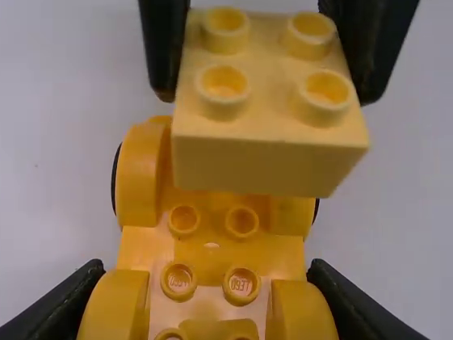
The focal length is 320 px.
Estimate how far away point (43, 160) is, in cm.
12.9
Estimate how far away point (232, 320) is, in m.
0.079
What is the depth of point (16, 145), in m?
0.133
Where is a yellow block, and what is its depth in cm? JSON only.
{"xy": [269, 122], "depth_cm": 5.3}
